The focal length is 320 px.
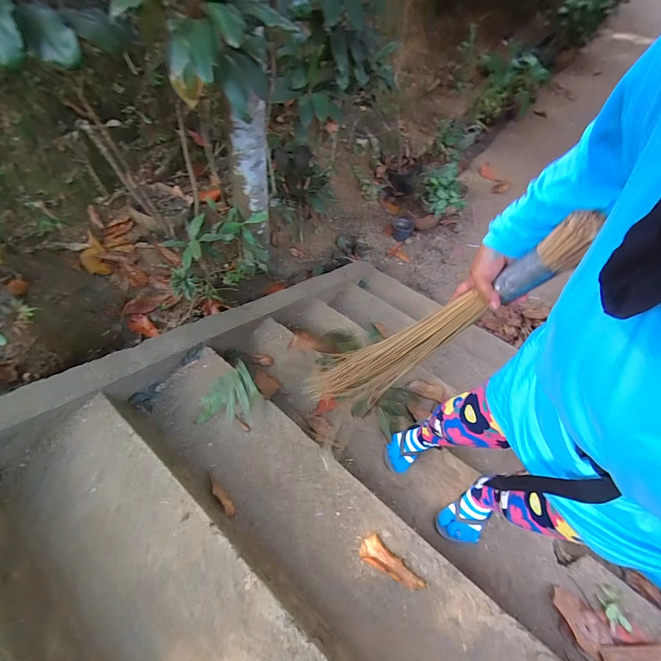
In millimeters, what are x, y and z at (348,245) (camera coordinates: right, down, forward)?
(132, -620, 2352)

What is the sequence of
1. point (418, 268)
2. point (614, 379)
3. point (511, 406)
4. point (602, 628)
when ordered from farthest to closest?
point (418, 268), point (602, 628), point (511, 406), point (614, 379)

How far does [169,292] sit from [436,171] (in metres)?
2.039

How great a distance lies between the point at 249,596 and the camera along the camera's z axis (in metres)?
0.668

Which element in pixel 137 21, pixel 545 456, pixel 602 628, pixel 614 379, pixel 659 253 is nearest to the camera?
pixel 659 253

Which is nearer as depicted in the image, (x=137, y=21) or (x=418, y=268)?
(x=137, y=21)

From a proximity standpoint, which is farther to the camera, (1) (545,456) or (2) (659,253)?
(1) (545,456)

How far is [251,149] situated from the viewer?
4.200 feet

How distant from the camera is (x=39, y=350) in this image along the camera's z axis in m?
1.141

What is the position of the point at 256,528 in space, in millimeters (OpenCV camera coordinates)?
(-197, 528, 860)

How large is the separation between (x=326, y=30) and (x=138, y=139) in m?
0.984

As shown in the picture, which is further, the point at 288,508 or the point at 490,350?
the point at 490,350

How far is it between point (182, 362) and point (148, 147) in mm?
1187

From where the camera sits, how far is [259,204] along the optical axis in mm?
1544

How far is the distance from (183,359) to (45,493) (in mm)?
478

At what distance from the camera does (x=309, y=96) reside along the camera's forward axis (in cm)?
154.6

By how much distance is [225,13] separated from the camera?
2.297 feet

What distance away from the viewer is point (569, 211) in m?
0.417

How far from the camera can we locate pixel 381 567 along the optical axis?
81.2cm

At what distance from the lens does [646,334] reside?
21.5 cm

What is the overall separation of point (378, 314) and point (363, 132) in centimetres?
158.0

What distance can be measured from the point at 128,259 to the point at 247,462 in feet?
3.559

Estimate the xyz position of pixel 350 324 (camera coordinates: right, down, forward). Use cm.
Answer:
(9.8, -3.2, 159.8)
